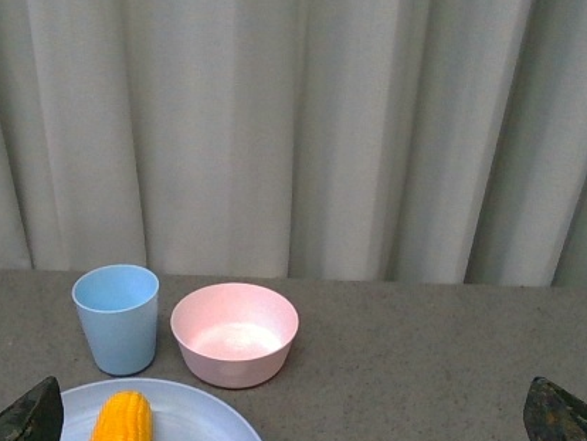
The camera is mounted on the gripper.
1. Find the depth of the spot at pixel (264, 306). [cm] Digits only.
56.5
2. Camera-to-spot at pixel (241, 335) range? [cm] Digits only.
56.3
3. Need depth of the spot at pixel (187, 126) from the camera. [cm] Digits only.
59.4
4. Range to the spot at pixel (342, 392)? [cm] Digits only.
50.4
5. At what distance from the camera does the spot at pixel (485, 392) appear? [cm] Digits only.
51.6
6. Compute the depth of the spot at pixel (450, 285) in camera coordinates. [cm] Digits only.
68.2
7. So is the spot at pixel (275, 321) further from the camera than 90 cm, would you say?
No.
